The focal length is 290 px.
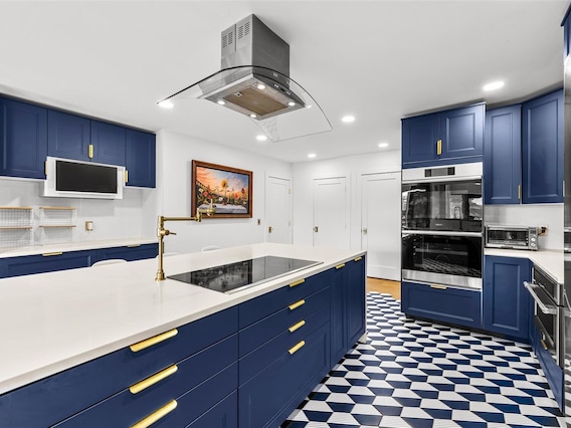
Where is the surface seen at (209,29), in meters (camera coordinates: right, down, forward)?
(-0.48, -1.16, 1.85)

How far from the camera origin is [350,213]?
5869 millimetres

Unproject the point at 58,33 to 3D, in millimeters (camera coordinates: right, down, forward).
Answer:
(-1464, -1167, 1906)

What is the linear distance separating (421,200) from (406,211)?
0.20m

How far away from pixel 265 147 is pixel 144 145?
193 centimetres

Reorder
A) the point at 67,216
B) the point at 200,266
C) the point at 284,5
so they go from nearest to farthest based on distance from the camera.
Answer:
the point at 284,5
the point at 200,266
the point at 67,216

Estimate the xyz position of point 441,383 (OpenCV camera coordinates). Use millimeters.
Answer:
(1128, 1221, 2095)

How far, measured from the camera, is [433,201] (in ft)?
10.1

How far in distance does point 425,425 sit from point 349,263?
3.71ft

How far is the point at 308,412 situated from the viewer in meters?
1.78

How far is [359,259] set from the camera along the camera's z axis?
261cm

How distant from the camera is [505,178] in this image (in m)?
2.99

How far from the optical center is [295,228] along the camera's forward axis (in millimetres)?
6678

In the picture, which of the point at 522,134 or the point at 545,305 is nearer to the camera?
the point at 545,305

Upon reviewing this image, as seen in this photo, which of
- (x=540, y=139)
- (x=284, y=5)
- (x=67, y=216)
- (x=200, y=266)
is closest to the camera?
(x=284, y=5)

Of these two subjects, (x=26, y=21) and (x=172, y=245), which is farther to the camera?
(x=172, y=245)

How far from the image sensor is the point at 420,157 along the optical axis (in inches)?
124

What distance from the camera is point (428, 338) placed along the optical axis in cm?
287

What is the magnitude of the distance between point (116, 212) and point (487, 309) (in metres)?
4.59

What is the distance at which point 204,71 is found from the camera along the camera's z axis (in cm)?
242

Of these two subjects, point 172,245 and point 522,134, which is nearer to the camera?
point 522,134

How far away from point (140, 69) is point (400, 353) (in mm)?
3244

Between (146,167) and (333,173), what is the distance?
3537mm
